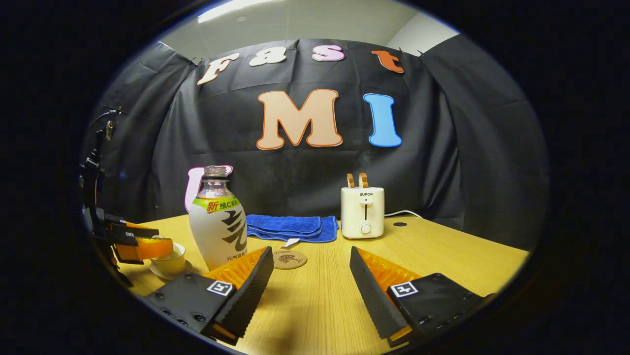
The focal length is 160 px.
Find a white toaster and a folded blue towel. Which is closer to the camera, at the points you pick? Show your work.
White toaster: at (363, 211), depth ≈ 46.0 cm
Folded blue towel: at (290, 227), depth ≈ 52.1 cm
Compare the depths: 46.0 < 52.1
Closer: white toaster
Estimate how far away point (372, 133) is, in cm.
71.0
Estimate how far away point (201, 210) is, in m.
0.13
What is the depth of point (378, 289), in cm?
7.3
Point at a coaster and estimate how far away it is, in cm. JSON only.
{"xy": [289, 259], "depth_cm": 33.0}
